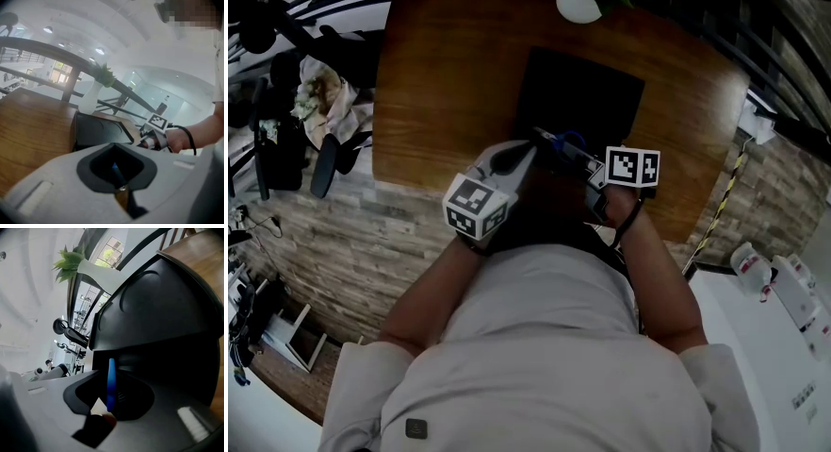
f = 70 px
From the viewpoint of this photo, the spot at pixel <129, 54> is 108.1 inches away.
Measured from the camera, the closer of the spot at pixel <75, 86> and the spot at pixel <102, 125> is the spot at pixel <102, 125>.
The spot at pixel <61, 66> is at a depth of 174.7 inches.
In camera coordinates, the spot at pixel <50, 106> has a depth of 10.9 inches.
